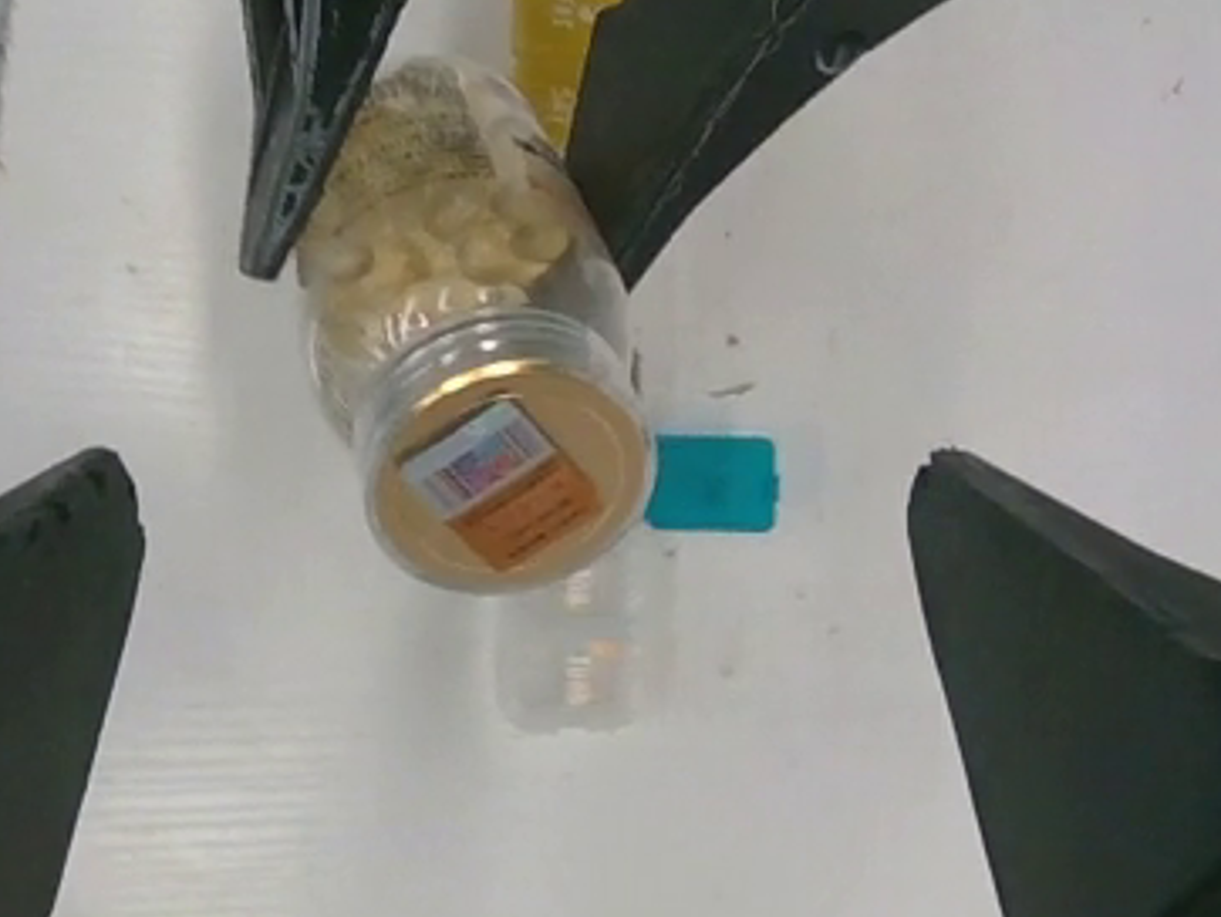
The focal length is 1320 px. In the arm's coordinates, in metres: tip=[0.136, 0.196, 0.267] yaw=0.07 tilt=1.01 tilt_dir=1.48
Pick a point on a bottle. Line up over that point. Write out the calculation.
Bottle: pixel (463, 294)
Where the gripper would land: (486, 476)
Error right in the picture ≈ -0.001 m
Error up in the picture ≈ 0.024 m
Picture right, in the arm's axes = (cos(yaw), sin(yaw)) = (cos(0.07), sin(0.07)) = (0.998, 0.070)
Picture up, in the arm's axes = (-sin(yaw), cos(yaw)) = (-0.070, 0.998)
Move = error right × picture right + error up × picture up = -0.001 × (0.998, 0.070) + 0.024 × (-0.070, 0.998) = (-0.003, 0.024) m
Target = tip + move = (0.136, 0.196) + (-0.003, 0.024) = (0.133, 0.220) m
Distance to move = √((-0.003)² + 0.024²) = 0.024 m
Lined up already (within 0.02 m)? 0.024 ≥ 0.02, so no
